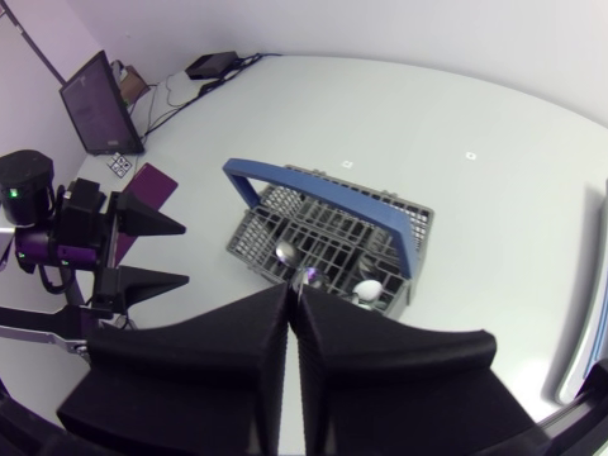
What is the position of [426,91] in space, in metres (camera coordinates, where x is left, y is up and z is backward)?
(-0.281, 0.306, -0.562)

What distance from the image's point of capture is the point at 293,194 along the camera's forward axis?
0.39 meters

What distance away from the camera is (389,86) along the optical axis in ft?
2.00

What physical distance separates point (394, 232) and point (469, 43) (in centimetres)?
58.7

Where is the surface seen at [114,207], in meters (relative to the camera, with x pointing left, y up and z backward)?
(0.220, 0.022, -0.284)

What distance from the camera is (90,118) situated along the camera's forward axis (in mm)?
868

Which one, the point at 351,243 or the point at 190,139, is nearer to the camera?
the point at 351,243

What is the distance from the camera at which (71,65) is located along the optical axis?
145.5 cm

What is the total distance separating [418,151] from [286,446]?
1.744 feet

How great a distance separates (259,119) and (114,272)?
1.893 feet

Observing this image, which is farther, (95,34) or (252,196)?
(95,34)

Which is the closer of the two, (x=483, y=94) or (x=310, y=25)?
(x=483, y=94)

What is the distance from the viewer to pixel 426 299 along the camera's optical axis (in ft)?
1.20

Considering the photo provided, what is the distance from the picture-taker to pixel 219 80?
911 millimetres

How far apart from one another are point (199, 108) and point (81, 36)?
1925mm

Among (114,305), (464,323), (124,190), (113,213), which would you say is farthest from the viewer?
(124,190)

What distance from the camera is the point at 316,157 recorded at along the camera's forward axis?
0.56 meters

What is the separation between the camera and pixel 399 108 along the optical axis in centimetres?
56.1

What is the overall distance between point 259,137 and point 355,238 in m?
0.45

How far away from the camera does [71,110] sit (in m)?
0.93

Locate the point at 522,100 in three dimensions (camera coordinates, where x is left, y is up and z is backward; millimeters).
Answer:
(-494, 275, -460)

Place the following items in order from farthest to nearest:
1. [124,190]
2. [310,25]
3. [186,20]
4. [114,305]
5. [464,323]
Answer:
[186,20] > [124,190] > [310,25] > [464,323] > [114,305]

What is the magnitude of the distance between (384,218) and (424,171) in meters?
0.31
